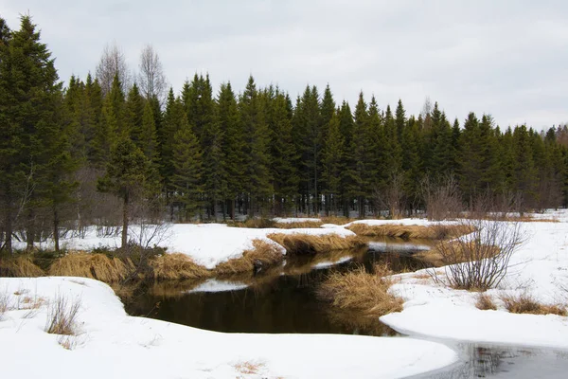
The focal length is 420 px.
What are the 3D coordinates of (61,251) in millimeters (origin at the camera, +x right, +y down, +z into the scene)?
(-8357, 2324, 15859)

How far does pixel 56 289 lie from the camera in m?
9.59

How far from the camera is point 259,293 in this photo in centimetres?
1531

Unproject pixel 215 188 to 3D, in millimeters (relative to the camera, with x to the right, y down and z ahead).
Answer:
(-5987, -124, 36906)

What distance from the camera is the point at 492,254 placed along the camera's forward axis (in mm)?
12117

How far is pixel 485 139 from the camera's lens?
1815 inches

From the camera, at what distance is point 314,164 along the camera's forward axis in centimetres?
4566

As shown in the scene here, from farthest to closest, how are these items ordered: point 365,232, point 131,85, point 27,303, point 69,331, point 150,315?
point 131,85, point 365,232, point 150,315, point 27,303, point 69,331

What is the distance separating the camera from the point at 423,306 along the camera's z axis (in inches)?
430

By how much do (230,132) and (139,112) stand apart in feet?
31.6

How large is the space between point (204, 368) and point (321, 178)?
40390 mm

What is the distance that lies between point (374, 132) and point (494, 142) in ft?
45.8

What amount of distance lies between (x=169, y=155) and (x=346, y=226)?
58.1 ft

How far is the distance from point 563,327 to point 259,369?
6.60m

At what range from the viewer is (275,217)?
38.0m

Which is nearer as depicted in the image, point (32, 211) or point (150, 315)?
point (150, 315)

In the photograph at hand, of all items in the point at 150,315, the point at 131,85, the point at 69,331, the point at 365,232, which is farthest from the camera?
the point at 131,85

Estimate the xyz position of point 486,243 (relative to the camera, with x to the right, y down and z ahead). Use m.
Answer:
(5.84, 1.57, 12.22)

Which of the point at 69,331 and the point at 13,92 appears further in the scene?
the point at 13,92

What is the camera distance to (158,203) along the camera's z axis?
1972 centimetres

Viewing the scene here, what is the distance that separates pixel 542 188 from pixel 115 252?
5617 centimetres

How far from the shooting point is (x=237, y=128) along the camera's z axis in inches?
1581

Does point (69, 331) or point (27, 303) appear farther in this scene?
point (27, 303)
